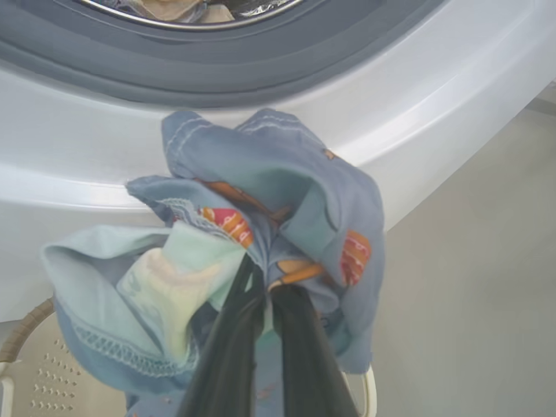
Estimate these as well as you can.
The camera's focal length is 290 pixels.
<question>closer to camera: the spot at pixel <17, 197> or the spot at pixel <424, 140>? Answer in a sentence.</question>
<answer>The spot at pixel <17, 197> is closer to the camera.</answer>
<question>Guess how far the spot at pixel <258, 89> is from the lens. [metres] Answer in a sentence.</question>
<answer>It's about 0.180 m away.</answer>
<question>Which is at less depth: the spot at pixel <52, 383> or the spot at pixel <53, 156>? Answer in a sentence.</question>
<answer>The nearer one is the spot at pixel <53, 156>.</answer>
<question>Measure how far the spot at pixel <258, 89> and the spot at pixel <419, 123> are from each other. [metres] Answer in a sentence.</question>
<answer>I'd say 0.135 m.</answer>
